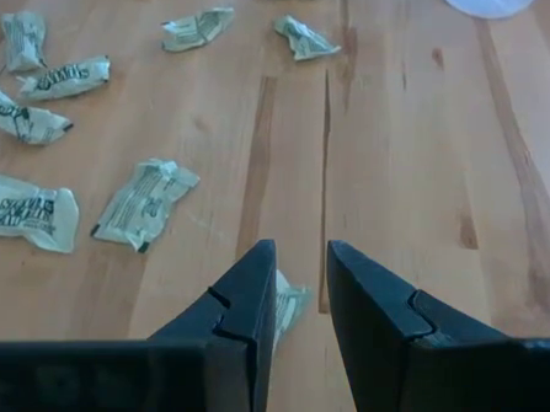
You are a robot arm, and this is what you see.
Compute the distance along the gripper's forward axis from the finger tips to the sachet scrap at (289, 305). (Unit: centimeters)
6.7 cm
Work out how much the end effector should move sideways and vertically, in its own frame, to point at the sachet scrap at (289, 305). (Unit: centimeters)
left by 0.2 cm and down by 6.4 cm
